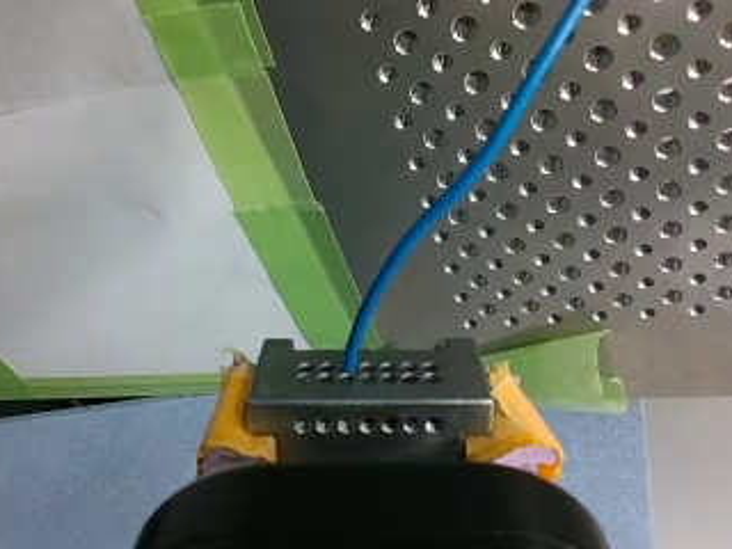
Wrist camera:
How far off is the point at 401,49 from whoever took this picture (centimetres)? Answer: 24.4 cm.
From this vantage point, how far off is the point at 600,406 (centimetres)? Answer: 35.7 cm.
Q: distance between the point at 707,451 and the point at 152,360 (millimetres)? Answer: 399 mm.
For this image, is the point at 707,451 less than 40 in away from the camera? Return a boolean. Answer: True
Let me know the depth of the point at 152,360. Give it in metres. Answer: 0.442 m.
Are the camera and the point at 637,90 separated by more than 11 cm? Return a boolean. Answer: True
